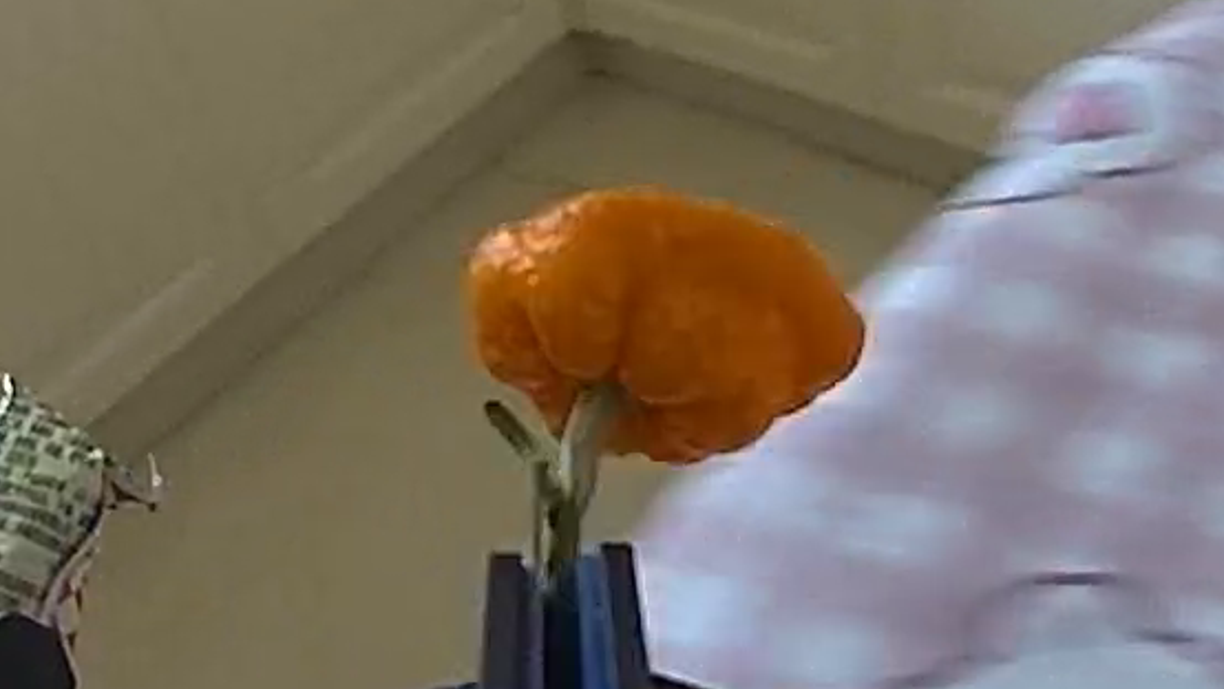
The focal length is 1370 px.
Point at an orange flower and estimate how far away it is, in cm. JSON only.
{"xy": [679, 303], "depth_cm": 12.3}
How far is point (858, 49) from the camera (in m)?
1.205
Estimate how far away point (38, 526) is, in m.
0.172
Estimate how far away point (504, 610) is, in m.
0.112
